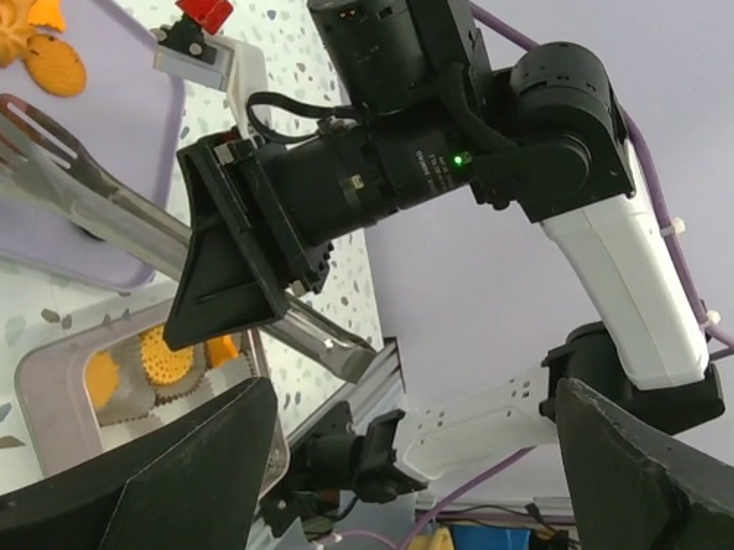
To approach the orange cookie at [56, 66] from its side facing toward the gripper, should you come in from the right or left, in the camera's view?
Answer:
Right
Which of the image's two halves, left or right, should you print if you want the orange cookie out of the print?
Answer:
Right
